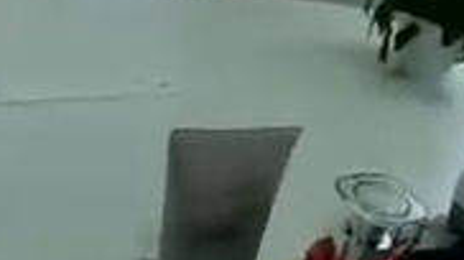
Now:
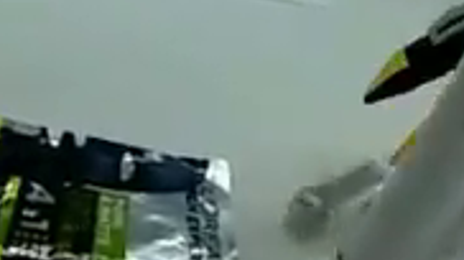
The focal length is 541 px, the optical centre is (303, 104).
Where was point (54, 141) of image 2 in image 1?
out of view
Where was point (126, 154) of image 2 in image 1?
out of view
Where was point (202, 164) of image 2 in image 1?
out of view
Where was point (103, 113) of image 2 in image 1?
out of view
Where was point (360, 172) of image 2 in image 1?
out of view
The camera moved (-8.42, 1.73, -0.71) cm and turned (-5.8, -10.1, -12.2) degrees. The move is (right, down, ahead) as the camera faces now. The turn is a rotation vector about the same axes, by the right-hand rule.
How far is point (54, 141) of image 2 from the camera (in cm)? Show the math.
In image 1: out of view, so can't triangulate
Depth ~ 30.9 cm
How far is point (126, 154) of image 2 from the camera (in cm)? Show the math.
In image 1: out of view, so can't triangulate
Depth ~ 32.8 cm
